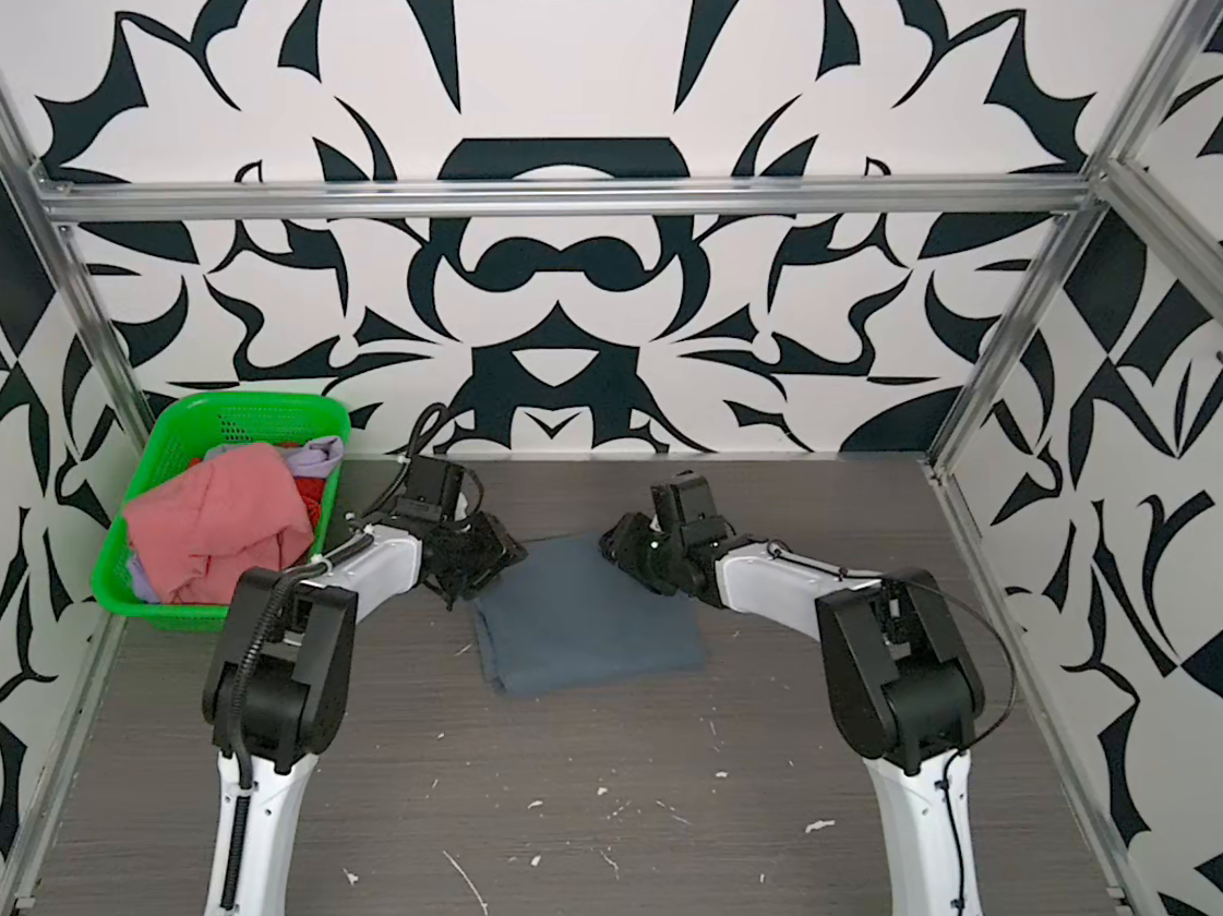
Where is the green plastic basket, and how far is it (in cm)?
(192, 424), 117.7 cm
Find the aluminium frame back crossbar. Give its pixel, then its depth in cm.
(849, 187), 97.9 cm
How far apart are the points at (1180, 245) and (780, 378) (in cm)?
46.6
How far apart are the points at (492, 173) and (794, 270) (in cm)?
40.0
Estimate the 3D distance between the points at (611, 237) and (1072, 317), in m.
0.567
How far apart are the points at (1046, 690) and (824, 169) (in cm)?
69.8
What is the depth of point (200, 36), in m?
0.839
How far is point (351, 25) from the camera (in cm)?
83.2
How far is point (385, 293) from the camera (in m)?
1.075
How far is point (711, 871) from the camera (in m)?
0.859
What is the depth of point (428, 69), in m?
0.853
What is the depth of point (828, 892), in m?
0.840
